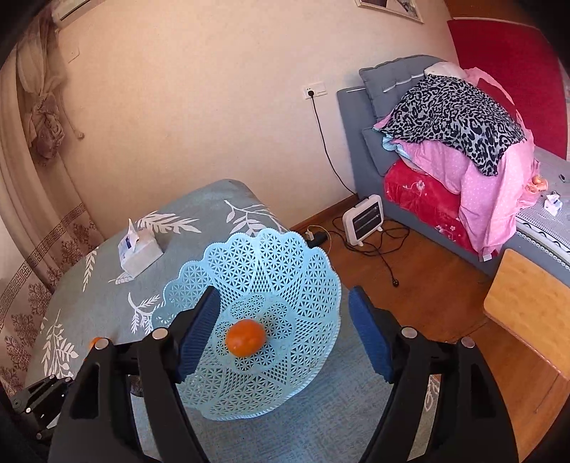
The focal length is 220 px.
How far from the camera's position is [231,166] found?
1.18m

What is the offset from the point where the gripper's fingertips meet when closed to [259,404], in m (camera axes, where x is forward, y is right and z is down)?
(0.004, -0.019, 0.097)

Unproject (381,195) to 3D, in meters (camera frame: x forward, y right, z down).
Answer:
(1.359, 0.669, -0.256)

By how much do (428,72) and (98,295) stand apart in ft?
7.17

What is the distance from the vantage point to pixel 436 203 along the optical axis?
94.6 cm

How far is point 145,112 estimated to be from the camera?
2.774 ft

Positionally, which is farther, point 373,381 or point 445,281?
point 445,281

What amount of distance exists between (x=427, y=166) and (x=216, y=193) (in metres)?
1.06

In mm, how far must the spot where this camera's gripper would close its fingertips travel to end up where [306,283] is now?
103

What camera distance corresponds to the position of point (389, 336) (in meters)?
0.07

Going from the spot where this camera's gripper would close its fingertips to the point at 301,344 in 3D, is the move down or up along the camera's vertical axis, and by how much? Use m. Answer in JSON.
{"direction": "down", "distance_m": 0.070}

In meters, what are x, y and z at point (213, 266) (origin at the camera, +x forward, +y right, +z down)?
(0.279, -0.091, 0.044)

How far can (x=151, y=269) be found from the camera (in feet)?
1.25

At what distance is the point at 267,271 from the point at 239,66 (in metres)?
1.20

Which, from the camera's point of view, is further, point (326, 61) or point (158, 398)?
point (326, 61)

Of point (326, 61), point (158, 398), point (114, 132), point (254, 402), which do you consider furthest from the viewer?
point (326, 61)

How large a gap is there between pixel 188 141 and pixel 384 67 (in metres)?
1.32

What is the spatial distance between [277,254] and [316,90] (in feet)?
4.33

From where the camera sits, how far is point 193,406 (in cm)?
13.1

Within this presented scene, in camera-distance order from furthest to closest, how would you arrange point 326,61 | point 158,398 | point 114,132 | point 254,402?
point 326,61
point 114,132
point 254,402
point 158,398

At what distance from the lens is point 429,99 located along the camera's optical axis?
90.3 centimetres

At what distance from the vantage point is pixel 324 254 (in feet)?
0.65

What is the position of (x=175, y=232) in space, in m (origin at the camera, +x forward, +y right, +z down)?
(0.470, -0.251, -0.003)

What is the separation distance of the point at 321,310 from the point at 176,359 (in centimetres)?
15.3

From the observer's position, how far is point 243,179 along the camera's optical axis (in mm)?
1240

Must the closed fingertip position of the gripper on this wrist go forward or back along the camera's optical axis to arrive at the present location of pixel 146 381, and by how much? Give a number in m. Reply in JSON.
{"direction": "back", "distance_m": 0.083}

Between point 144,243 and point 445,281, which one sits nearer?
point 144,243
